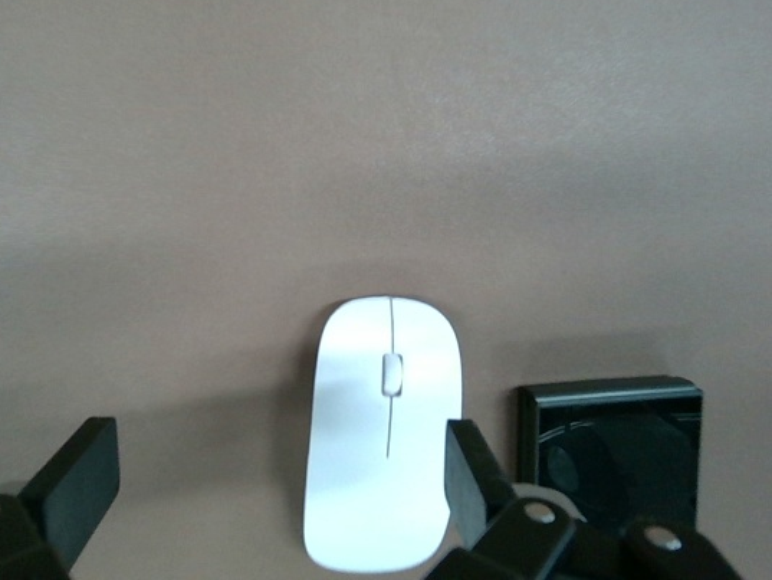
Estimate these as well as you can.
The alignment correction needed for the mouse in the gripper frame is 3.6cm right and 0.3cm up.
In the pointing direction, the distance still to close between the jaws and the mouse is 3.9cm.
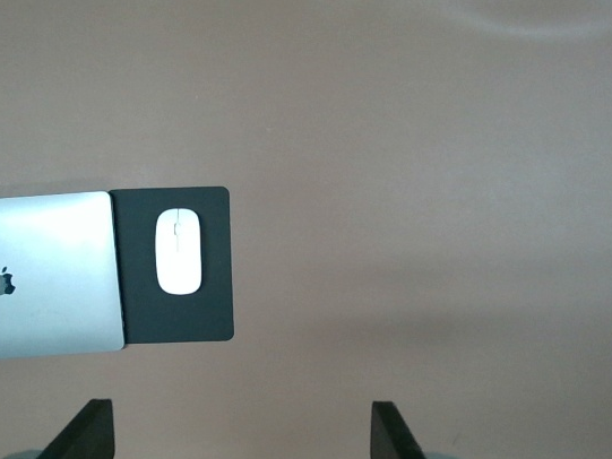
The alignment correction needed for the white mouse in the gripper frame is 10.9cm left and 7.0cm up.
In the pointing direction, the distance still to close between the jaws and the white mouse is 42.1cm.
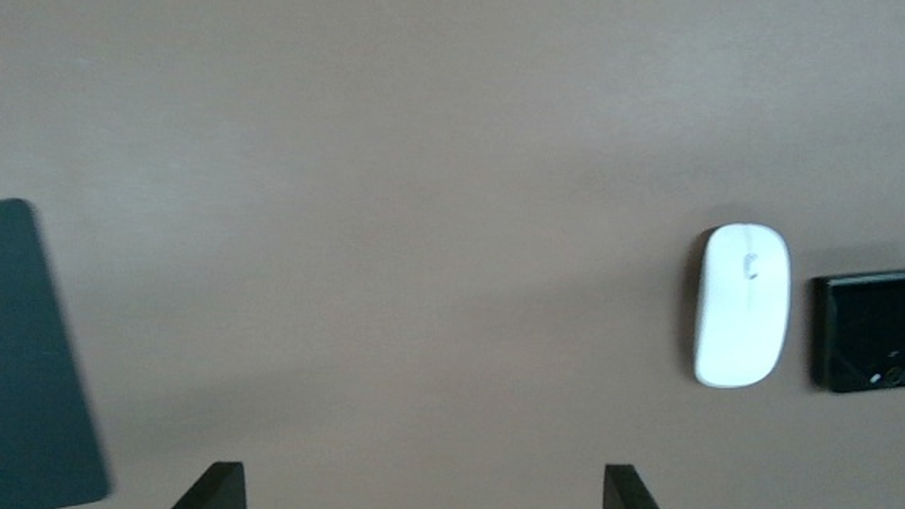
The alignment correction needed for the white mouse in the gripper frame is 19.5cm right and 0.4cm up.
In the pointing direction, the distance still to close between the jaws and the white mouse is 23.8cm.
